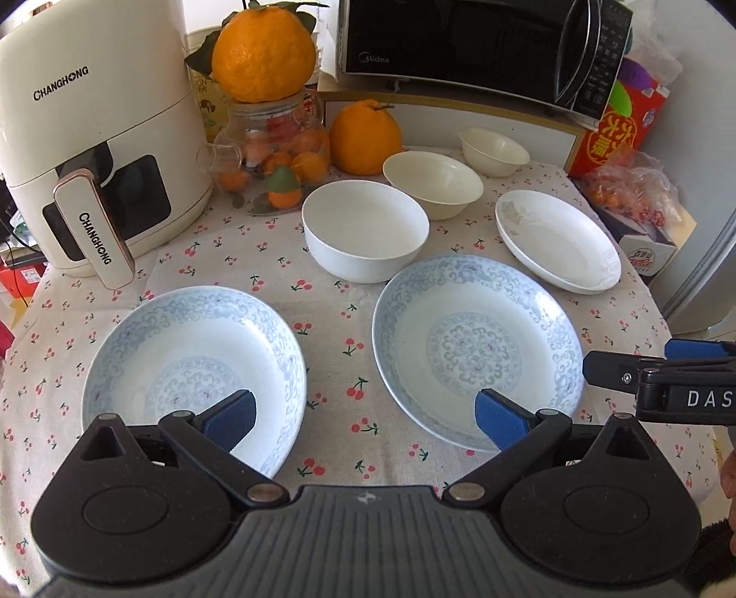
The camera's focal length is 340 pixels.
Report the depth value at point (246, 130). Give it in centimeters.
29.2 cm.

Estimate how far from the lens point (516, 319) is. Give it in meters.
Around 0.285 m.

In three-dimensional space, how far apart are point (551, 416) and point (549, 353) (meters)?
~0.198 m

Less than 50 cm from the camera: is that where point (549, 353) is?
Yep

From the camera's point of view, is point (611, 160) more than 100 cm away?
Nope

